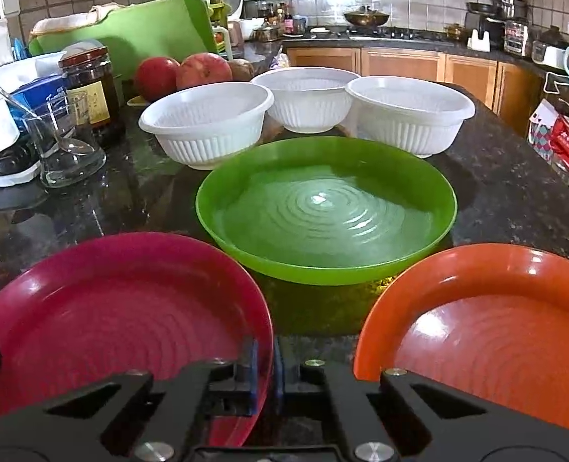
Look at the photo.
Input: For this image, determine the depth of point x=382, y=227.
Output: approx. 25.5 cm
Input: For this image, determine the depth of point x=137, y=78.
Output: approx. 53.8 cm
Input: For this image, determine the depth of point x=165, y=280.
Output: approx. 19.0 cm
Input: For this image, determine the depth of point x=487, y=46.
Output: approx. 218.0 cm
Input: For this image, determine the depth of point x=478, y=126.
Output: approx. 42.5 cm
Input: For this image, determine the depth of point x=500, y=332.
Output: approx. 17.1 cm
